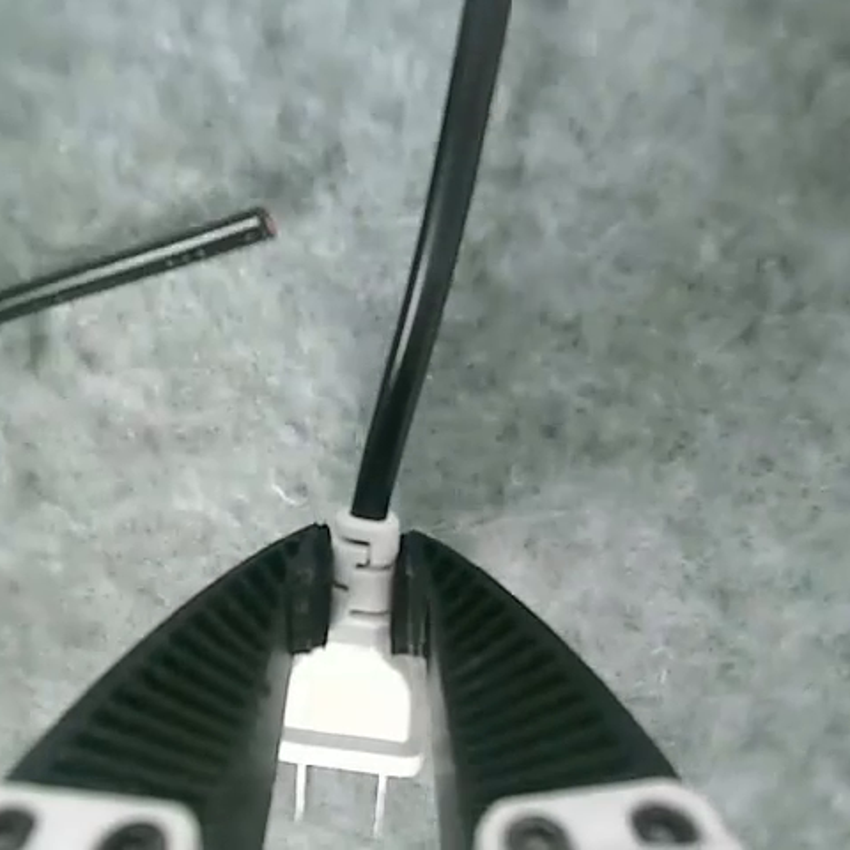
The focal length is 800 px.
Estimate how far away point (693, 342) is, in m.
0.125
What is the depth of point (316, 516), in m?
0.135
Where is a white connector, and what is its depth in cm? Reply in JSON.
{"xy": [356, 698], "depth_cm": 12.1}
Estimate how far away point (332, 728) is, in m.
0.123
